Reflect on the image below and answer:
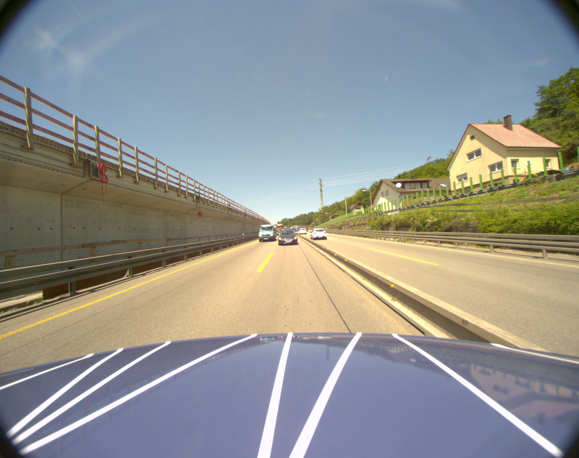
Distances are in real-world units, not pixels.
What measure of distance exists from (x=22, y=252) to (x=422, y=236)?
23.0m

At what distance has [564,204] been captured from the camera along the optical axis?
9.92 m

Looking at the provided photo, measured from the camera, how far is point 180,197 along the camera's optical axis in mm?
15493

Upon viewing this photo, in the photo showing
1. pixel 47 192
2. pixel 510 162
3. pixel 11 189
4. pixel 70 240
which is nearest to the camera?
pixel 11 189

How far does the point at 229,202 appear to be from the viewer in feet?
93.4

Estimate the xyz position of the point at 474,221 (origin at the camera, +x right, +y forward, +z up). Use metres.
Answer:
(11.38, 12.57, 0.62)

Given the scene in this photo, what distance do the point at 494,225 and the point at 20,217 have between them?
69.3 ft

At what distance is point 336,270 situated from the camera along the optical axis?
7.76 metres

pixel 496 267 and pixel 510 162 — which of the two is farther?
pixel 510 162

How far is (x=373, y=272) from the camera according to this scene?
23.7ft

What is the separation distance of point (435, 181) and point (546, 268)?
162ft

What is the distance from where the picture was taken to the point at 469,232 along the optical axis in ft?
42.3

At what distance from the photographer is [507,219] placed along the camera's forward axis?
10.6 meters

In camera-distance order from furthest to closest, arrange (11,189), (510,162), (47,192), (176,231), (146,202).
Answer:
(510,162), (176,231), (146,202), (47,192), (11,189)

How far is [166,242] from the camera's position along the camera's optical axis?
42.2 ft

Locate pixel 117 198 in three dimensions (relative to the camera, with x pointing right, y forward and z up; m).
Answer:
(-8.92, 10.50, 1.70)

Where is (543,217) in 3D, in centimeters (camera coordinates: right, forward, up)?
(1168, 940, 65)

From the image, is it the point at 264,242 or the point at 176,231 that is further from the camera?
the point at 264,242

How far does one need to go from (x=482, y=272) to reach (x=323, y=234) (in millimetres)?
17265

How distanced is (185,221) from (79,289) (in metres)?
12.7

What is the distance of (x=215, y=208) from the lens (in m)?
23.2

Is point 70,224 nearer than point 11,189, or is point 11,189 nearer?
point 11,189

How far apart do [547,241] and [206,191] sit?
22.8 meters
